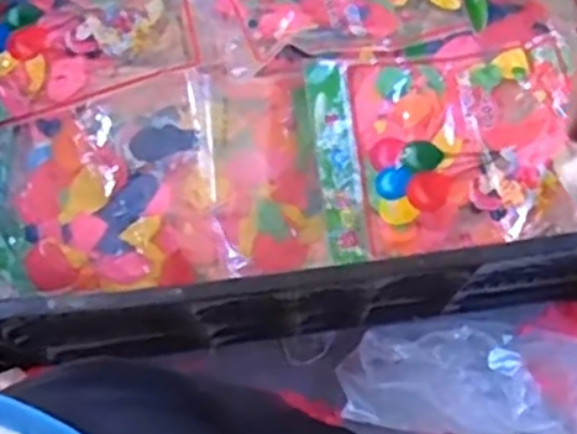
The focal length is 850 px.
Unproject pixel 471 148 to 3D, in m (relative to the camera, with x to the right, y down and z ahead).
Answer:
(0.146, -0.054, 0.675)

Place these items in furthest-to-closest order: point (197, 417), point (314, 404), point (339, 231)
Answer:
point (314, 404), point (339, 231), point (197, 417)

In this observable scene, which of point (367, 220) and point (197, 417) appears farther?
point (367, 220)

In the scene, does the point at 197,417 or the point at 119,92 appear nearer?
the point at 197,417

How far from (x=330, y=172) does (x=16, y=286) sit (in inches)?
10.38

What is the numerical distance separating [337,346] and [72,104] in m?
0.30

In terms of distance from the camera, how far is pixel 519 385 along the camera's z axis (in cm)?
71.8

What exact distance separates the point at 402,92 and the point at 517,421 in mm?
295

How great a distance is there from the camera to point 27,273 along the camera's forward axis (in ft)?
2.26

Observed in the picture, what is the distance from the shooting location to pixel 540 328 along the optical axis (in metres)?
0.76

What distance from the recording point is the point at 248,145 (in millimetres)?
688

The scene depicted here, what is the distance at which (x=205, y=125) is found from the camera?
0.68m

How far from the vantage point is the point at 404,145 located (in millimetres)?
684

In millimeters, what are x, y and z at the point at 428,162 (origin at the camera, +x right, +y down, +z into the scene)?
(111, -43, 676)

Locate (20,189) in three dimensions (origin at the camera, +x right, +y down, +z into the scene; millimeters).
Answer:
(-216, -21, 707)

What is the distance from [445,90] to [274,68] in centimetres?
14.3

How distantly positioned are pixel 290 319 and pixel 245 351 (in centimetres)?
6.8

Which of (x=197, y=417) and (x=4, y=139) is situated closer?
(x=197, y=417)

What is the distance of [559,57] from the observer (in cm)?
68.3

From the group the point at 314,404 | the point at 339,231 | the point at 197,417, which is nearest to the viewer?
the point at 197,417

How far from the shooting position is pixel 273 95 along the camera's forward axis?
704 millimetres

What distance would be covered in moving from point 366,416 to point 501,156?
9.59 inches

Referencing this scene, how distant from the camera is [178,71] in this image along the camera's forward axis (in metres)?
0.70
